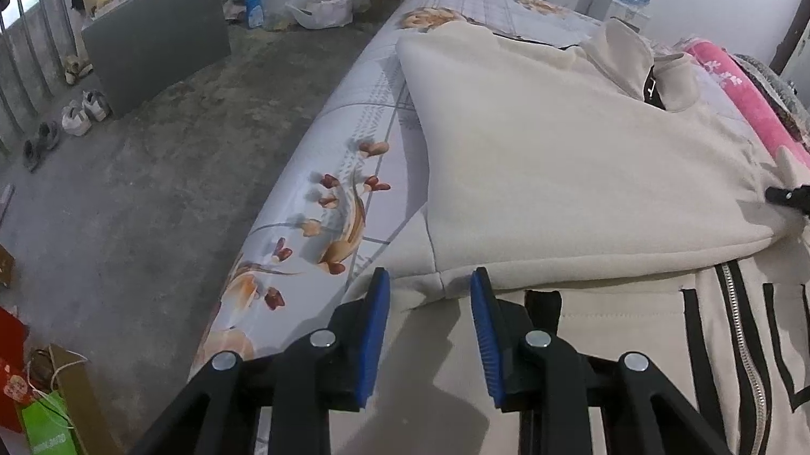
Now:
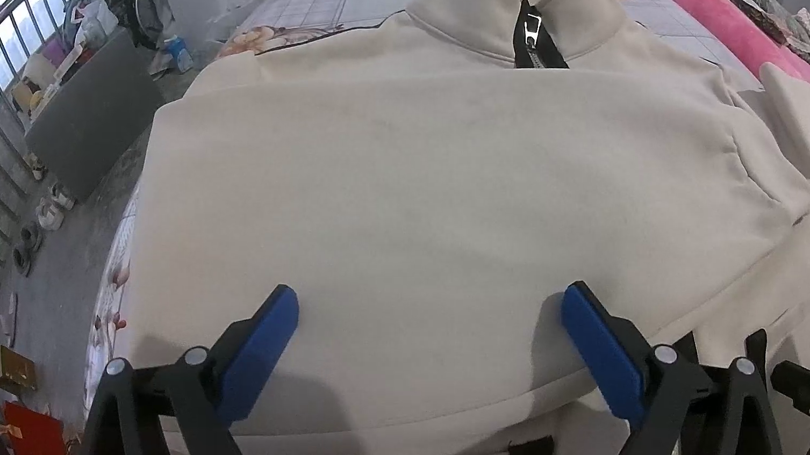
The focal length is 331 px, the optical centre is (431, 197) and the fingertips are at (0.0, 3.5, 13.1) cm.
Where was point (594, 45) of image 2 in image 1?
[682, 108]
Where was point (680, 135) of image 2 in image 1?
[729, 172]
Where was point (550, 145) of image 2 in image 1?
[674, 151]
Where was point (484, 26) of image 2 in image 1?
[630, 75]
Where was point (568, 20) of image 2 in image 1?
[671, 87]
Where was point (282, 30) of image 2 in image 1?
[472, 20]
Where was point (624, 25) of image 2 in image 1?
[699, 100]
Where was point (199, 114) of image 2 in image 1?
[463, 52]
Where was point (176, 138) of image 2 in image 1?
[453, 62]
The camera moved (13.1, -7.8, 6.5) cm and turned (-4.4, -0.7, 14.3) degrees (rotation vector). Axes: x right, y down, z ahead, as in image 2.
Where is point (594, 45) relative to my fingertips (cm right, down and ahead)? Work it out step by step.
In image 1: (682, 108)
Lens distortion: too large to triangulate
Estimated depth ≈ 20.4 cm
Right of the camera ≈ 12.1 cm
Down from the camera ≈ -11.2 cm
From the fingertips = (right, down, depth) - fingertips = (12.1, -11.2, 20.4) - (0.0, 3.5, 13.1) = (12.1, -14.7, 7.3) cm
If I closed now, would that point be between the fingertips? no
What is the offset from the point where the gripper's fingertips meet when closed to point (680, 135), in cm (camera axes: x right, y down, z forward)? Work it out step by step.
In image 1: (729, 172)
Lens distortion: too large to triangulate
Estimated depth ≈ 14.4 cm
Right of the camera ≈ 14.0 cm
Down from the camera ≈ -3.5 cm
From the fingertips = (right, down, depth) - fingertips = (14.0, -3.5, 14.4) - (0.0, 3.5, 13.1) = (14.0, -7.0, 1.3) cm
If I closed now, would that point be between the fingertips? no
